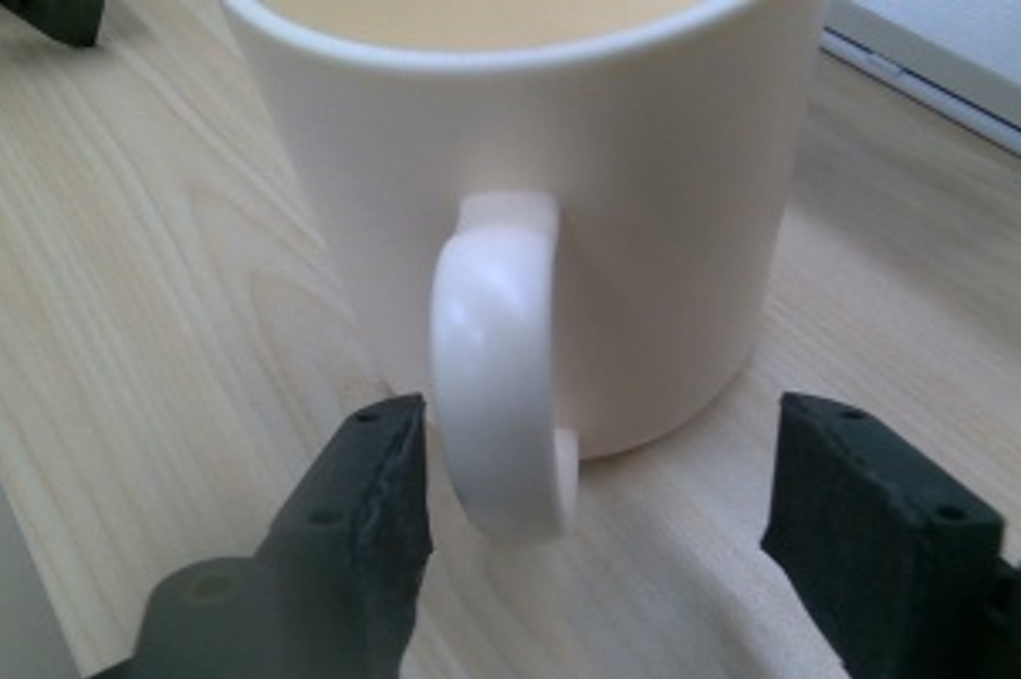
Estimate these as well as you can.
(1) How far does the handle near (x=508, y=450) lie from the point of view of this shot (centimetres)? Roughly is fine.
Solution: 8 centimetres, roughly.
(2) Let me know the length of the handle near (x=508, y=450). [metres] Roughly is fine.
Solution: Approximately 0.04 metres.
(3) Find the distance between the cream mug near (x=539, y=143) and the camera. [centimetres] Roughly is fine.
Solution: Estimated at 9 centimetres.
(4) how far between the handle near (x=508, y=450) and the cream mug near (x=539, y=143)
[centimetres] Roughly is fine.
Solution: It's about 4 centimetres.
